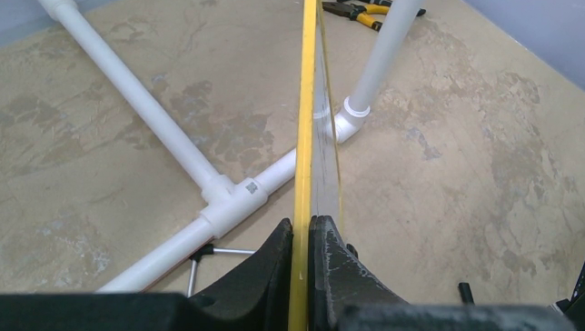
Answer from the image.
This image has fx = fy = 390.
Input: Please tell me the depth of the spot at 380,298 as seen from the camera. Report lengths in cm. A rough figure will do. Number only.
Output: 8
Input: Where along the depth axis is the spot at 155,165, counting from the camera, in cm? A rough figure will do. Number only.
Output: 44
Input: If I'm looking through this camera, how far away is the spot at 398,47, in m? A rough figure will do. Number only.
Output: 0.38
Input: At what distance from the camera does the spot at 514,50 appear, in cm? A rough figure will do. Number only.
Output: 67
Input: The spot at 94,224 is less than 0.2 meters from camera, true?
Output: No.
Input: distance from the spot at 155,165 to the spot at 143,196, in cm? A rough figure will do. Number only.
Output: 4
